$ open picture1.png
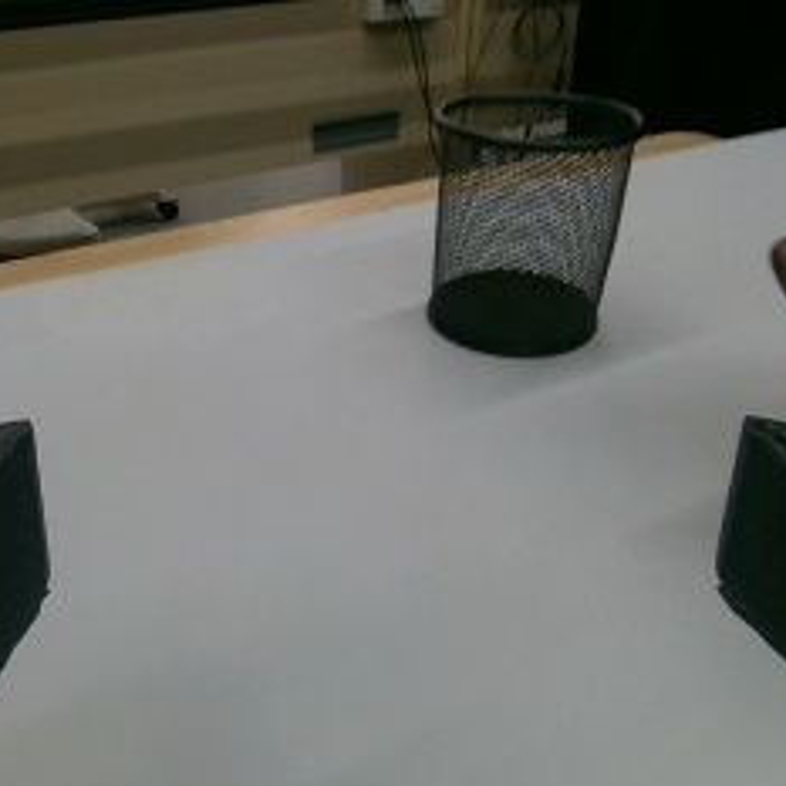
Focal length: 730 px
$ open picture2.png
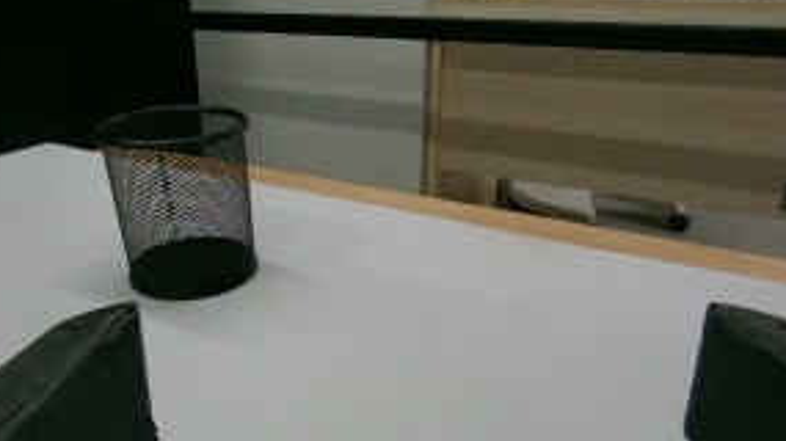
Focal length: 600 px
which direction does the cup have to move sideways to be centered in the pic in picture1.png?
left

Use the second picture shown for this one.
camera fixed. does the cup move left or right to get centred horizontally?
right

